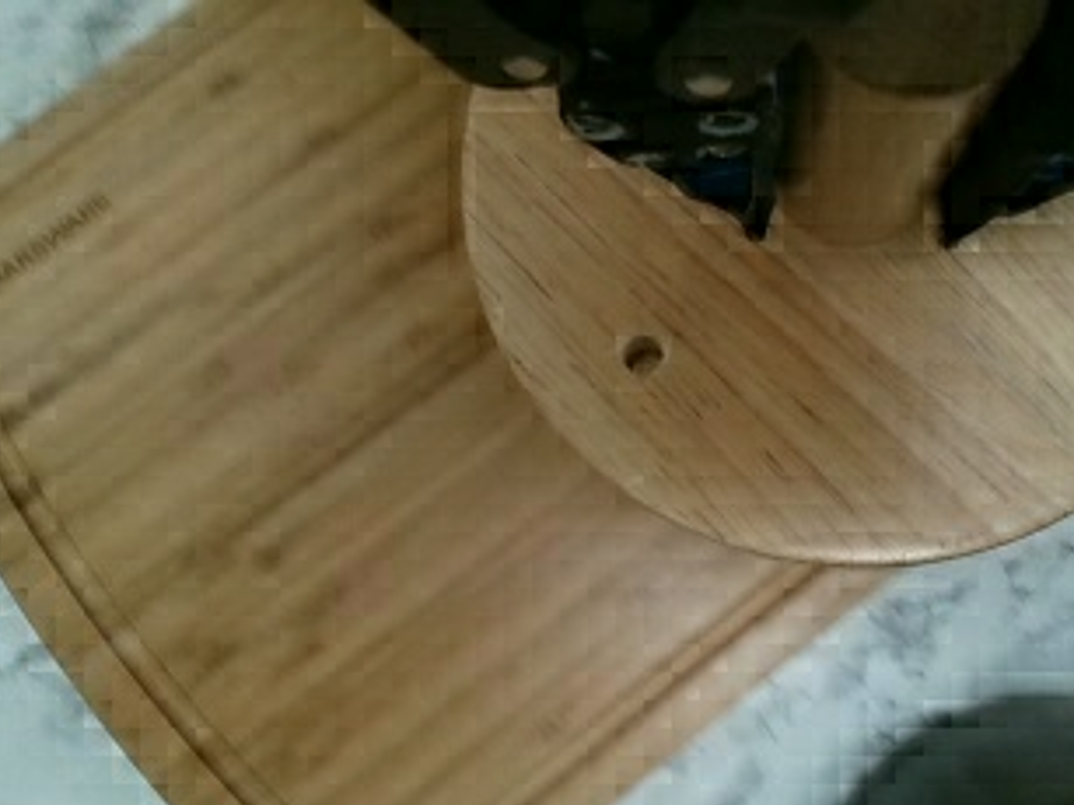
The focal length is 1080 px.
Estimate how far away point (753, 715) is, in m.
0.344
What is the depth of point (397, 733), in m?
0.327
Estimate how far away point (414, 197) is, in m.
0.354
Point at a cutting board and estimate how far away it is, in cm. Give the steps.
Position in the image: (386, 631)
Edge pixels: (56, 110), (614, 798)
Span in the image = sqrt((614 - 56)^2 + (798 - 110)^2) = 886 px
True span ≈ 29.1 cm
Distance from the camera = focal length * true span / span in the image = 1080 * 29.1 / 886 = 35.5 cm
